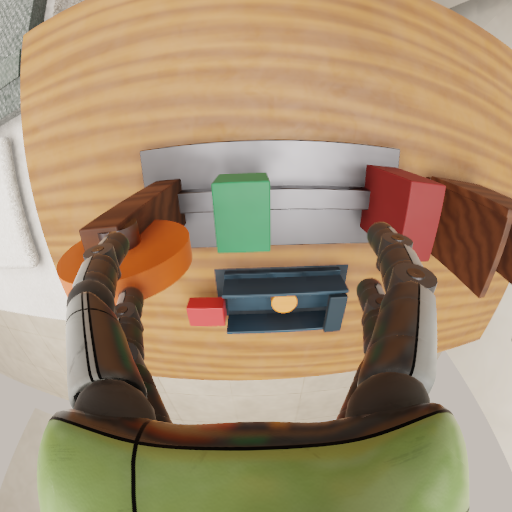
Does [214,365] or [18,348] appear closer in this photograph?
[214,365]

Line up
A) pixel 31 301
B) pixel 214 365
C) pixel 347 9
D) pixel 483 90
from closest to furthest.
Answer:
pixel 347 9 < pixel 483 90 < pixel 214 365 < pixel 31 301

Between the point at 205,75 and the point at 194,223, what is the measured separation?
221mm

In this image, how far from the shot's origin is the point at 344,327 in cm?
49.4

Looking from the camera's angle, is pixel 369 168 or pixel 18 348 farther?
pixel 18 348

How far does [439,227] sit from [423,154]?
12.5 centimetres

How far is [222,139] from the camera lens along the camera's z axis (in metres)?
0.322

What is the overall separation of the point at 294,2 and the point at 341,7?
0.234ft

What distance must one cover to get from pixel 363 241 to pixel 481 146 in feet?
1.087

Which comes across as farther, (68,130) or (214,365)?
(214,365)

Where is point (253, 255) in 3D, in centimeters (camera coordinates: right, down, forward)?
(-0.4, -0.1, 40.9)

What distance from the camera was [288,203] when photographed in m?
0.330

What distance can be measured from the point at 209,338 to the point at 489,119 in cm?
74.4

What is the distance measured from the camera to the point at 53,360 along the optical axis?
1.784 meters

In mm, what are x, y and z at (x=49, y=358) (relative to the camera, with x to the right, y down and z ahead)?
(-2121, 1053, 1775)

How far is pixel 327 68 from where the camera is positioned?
27.2 centimetres

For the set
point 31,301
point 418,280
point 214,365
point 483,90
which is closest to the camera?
point 418,280

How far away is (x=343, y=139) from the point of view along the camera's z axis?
32.2 cm

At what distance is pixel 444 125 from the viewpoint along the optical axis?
0.298 metres

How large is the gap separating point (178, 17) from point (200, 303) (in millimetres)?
449

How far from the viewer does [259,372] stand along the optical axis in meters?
0.558

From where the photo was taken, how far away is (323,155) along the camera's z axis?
320 mm

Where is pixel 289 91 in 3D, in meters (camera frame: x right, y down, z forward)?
(0.046, -0.228, 0.290)
